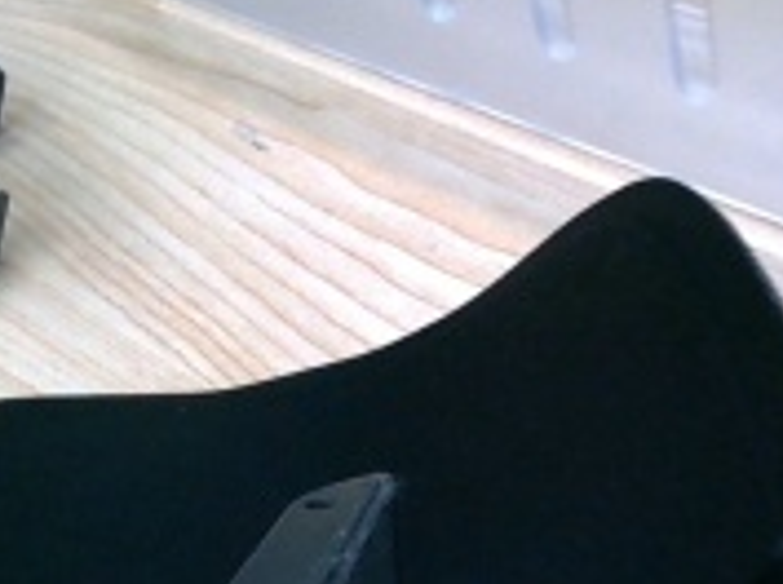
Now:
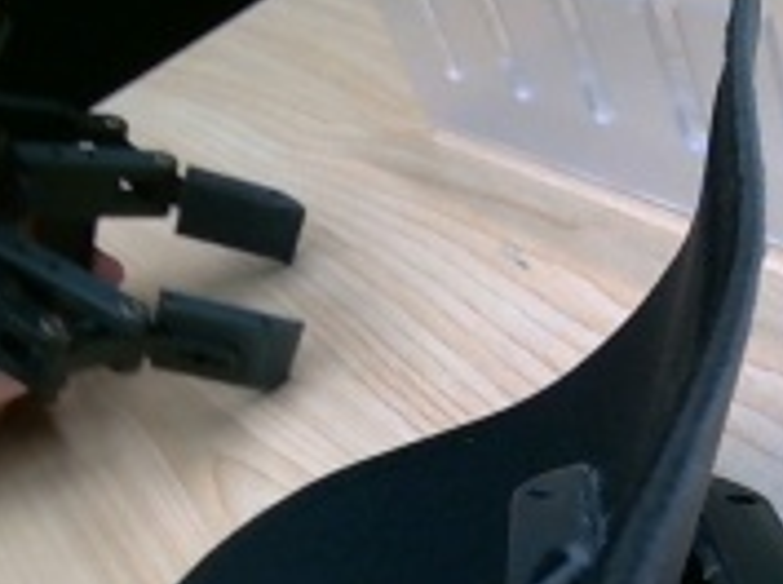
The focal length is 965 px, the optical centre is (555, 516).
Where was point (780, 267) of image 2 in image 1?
[532, 152]
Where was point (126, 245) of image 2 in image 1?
out of view
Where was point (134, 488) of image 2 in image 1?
out of view
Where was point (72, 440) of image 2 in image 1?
out of view
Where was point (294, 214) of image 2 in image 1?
out of view
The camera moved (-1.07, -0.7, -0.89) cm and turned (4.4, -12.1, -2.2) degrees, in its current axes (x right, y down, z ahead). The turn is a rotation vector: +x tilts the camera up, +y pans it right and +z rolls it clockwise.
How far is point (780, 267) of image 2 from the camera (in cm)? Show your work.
Match in image 1: (532, 152)
Lens distortion: small
Corrected for the turn = (532, 152) rotated by (-4.4, 12.1, 2.2) degrees = (749, 232)
Shift in y = 232 - 267 = -35 px
Pixels from centre = 232 - 516 = -284 px
Depth = (focal length * move down - pixels from centre * move ahead) / shift = (965 * (-0.7) - (-284) * (-0.89)) / (-35) = (-675.5 - 252.76) / (-35) = -928.26 / (-35) = 26.5 cm
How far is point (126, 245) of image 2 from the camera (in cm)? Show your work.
Match in image 1: out of view, so can't triangulate
Estimated depth: about 38.8 cm
